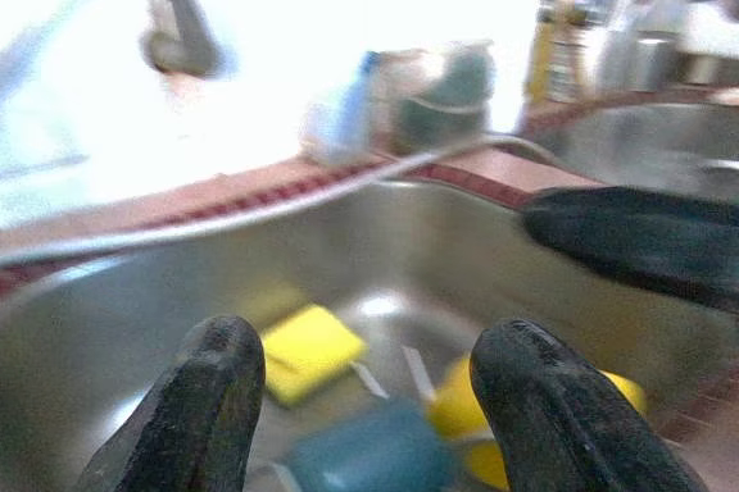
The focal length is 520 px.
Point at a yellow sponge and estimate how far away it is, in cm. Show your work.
Pixel: (307, 349)
Endpoints: (286, 320), (326, 380)
Apparent size = sqrt((326 - 286)^2 + (380 - 320)^2) = 72 px
True size ≈ 6.8 cm
Depth = focal length * true size / apparent size = 520 * 6.8 / 72 = 49.1 cm
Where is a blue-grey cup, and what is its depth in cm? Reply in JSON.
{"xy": [367, 473], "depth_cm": 30.7}
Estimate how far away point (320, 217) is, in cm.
44.9
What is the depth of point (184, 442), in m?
0.06
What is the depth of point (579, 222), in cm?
17.8
